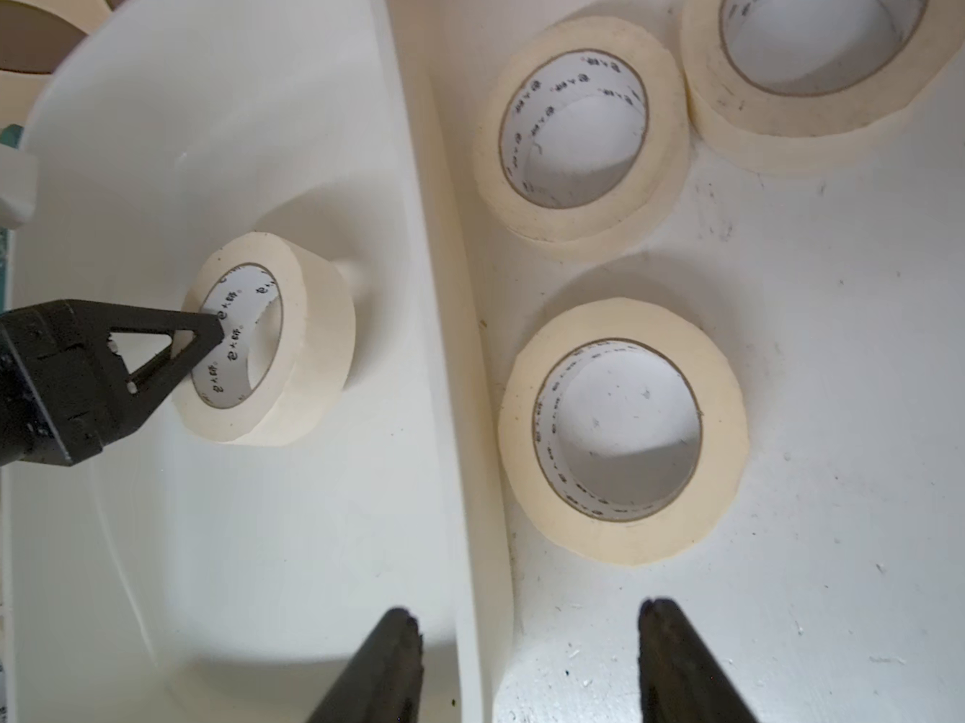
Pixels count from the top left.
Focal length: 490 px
**Question:** If the roll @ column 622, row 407 and the art tape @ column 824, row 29 were swept leftward together in the camera's view, which of the roll or the art tape would be at the back, liable to be bumped from behind?
[A] the art tape
[B] the roll
**Answer:** A

**Question:** If this photo were printed on thin paper and held up to a light, would the art tape look to the right or left of the roll when seen from the back?
[A] right
[B] left
**Answer:** B

**Question:** Suppose the wrist-camera picture is spun 180 degrees. Of the art tape or the roll, which ends up closer to the image's bottom?
[A] the roll
[B] the art tape
**Answer:** B

**Question:** With a gradient filter shading the upper part of the frame, which of the art tape or the roll receives heavier shading?
[A] the roll
[B] the art tape
**Answer:** B

